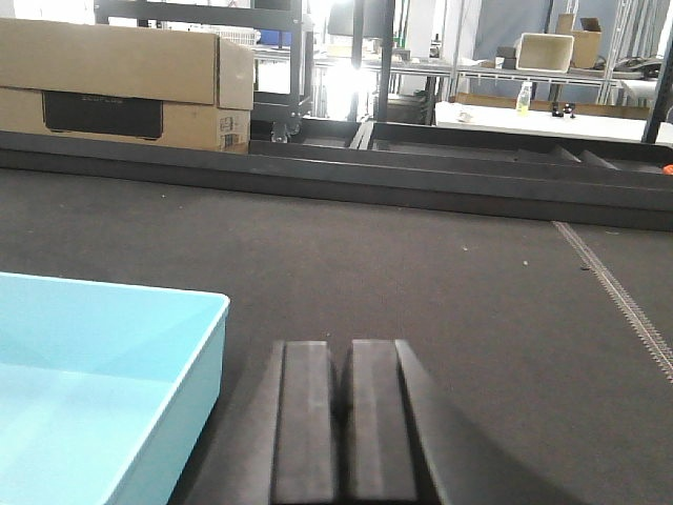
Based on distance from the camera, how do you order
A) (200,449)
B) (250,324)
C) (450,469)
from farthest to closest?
1. (250,324)
2. (200,449)
3. (450,469)

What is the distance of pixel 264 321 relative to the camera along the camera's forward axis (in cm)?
61.2

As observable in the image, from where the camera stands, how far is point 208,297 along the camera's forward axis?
459 mm

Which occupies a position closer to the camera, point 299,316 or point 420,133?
point 299,316

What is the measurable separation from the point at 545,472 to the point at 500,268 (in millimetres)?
371

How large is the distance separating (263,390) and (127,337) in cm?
44.1

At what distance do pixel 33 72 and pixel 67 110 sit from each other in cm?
9.2

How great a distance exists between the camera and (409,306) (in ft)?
2.160

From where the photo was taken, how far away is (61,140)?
1036 mm

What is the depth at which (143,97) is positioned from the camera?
1009mm

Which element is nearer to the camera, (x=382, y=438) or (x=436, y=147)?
(x=382, y=438)

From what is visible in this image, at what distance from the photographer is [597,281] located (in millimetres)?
750

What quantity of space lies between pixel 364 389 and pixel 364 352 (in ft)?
0.037

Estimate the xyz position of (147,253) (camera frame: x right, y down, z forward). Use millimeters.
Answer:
(-274, 24, 764)

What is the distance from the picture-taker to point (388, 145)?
174.5cm

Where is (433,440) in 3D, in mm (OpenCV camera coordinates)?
(15, 30, 78)

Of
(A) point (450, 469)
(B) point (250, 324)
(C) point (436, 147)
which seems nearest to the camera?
(A) point (450, 469)

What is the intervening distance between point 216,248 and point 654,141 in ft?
5.900

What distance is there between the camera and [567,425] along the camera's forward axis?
1.577 ft

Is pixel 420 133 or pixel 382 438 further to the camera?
pixel 420 133

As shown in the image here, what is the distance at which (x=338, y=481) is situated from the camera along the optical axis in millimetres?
74

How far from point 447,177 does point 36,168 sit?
32.40 inches

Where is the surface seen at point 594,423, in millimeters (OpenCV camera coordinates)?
(241, 173, 485)
